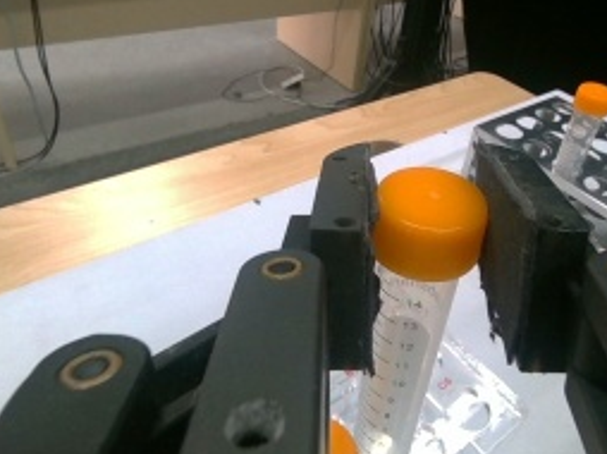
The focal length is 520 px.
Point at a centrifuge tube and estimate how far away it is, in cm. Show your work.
Location: (593, 96)
Endpoints: (568, 177), (599, 84)
Apparent size = sqrt((599 - 568)^2 + (177 - 84)^2) = 98 px
True size ≈ 5.8 cm
Depth = focal length * true size / apparent size = 520 * 5.8 / 98 = 30.8 cm
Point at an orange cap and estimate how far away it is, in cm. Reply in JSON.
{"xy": [431, 223], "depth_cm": 9.2}
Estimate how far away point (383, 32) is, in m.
1.86
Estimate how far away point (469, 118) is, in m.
0.56
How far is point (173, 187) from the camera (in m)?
0.40
